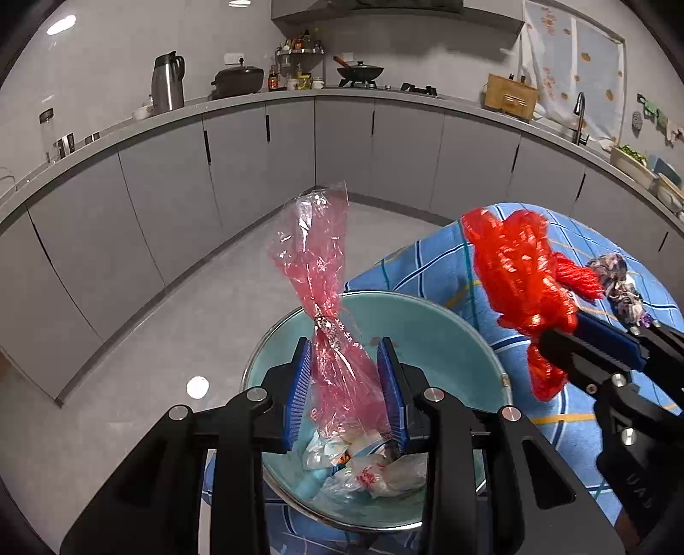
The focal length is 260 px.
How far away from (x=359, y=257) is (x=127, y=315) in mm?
1131

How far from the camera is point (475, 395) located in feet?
0.69

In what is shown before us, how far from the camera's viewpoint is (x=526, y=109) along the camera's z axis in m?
1.13

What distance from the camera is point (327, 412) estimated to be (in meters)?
0.12

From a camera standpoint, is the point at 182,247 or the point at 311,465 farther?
the point at 182,247

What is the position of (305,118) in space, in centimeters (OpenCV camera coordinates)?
(-22.6, -100.1, 139.5)

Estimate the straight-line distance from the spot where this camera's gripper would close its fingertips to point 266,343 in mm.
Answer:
107

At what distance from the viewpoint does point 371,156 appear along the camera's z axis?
1480mm

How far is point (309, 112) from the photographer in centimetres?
140.2

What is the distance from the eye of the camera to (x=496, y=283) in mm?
102

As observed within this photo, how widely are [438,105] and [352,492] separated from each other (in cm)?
152.3

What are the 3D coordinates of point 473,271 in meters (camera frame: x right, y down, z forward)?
(0.149, -0.011, 0.277)

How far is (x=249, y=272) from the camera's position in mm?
1208

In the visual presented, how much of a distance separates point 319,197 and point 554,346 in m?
0.14

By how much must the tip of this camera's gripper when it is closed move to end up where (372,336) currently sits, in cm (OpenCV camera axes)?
(3.5, 3.0, 17.1)

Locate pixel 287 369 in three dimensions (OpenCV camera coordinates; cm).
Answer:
(-2.1, 3.3, 9.5)

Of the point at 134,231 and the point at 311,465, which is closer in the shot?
the point at 311,465

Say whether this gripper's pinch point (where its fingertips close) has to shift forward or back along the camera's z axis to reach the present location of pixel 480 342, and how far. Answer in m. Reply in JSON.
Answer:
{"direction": "forward", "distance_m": 0.086}

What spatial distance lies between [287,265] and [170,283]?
3.811 feet

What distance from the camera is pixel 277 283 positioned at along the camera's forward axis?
1158mm

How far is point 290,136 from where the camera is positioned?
4.454 ft

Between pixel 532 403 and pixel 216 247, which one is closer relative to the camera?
pixel 532 403

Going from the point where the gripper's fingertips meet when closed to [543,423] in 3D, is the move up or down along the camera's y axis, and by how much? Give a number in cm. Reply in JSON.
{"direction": "down", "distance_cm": 7.6}

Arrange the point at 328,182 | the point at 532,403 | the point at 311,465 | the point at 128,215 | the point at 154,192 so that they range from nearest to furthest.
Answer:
the point at 532,403 < the point at 311,465 < the point at 128,215 < the point at 154,192 < the point at 328,182

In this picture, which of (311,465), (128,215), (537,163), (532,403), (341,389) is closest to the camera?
(341,389)

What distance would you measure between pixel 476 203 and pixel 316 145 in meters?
1.08

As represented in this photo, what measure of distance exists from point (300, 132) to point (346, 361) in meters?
1.63
